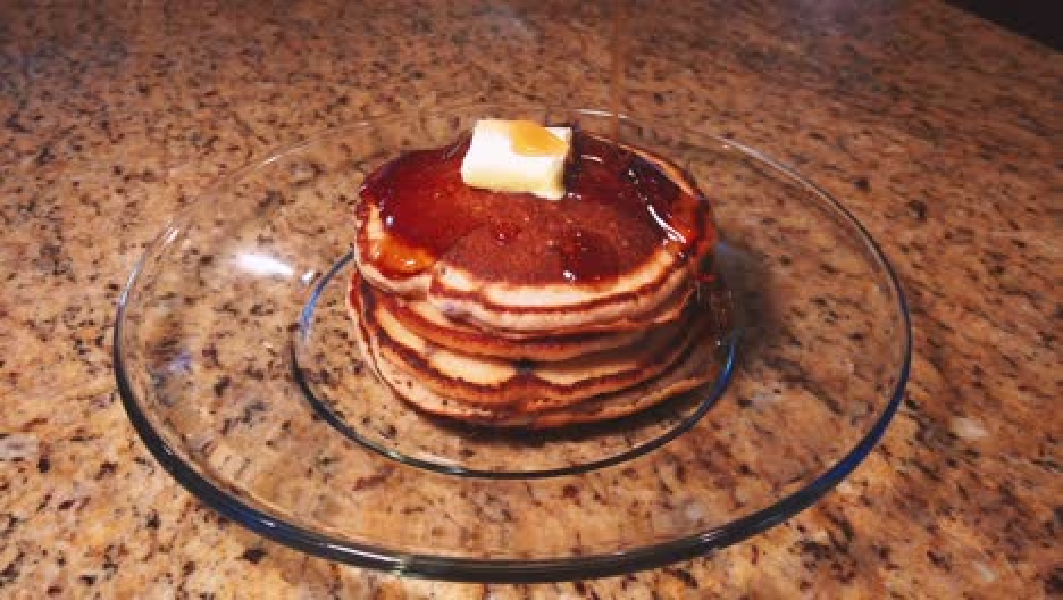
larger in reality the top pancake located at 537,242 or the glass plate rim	The glass plate rim
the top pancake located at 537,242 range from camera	45.7 cm
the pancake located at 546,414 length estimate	11.1 cm
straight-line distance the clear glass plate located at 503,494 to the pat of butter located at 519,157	11.2 cm
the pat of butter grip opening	3.2 cm
